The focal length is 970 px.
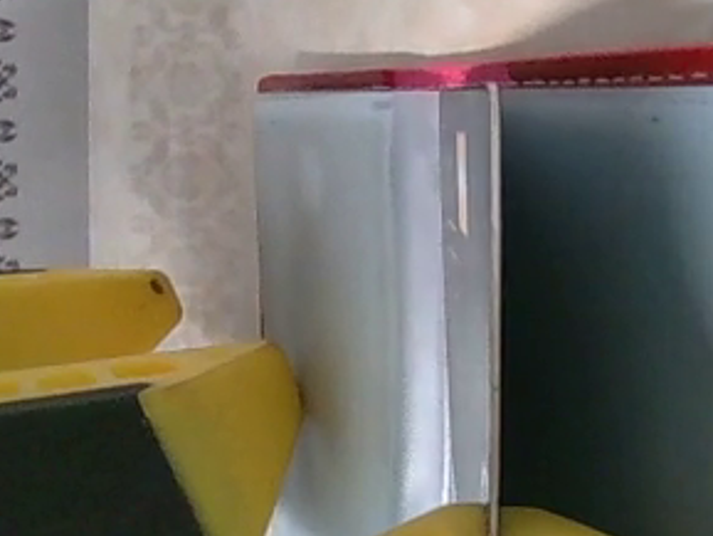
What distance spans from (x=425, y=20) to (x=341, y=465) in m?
0.074

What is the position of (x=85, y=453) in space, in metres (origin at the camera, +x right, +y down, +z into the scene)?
(-0.037, 0.026, 0.144)

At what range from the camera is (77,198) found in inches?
24.58

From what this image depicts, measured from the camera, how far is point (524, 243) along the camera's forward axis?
10.8 cm

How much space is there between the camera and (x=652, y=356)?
90 millimetres

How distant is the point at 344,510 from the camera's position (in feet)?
0.545

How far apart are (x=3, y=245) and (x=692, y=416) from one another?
1.913 ft

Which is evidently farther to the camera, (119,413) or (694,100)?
(119,413)

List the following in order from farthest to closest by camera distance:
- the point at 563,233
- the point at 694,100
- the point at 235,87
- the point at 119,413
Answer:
the point at 235,87 > the point at 119,413 > the point at 563,233 > the point at 694,100

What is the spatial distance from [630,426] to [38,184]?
0.568m

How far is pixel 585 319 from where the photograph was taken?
99 millimetres

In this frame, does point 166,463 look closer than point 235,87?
Yes

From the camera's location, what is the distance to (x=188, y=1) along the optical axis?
303 millimetres

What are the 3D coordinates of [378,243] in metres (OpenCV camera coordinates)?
(0.004, -0.004, 0.147)

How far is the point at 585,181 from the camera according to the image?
0.096 m

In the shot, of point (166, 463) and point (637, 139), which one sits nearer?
point (637, 139)

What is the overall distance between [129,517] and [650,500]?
83 mm

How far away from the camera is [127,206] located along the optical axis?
437 millimetres

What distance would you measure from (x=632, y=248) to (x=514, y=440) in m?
0.033

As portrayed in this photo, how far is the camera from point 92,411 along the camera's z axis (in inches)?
5.69

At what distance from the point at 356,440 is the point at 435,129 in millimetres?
57

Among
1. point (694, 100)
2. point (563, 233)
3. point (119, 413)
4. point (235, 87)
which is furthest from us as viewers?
point (235, 87)

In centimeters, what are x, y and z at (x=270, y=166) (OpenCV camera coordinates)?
(-1.6, -2.0, 18.9)
